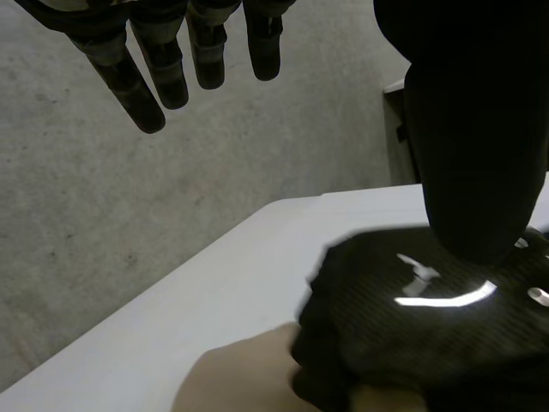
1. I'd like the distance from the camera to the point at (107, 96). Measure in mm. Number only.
812
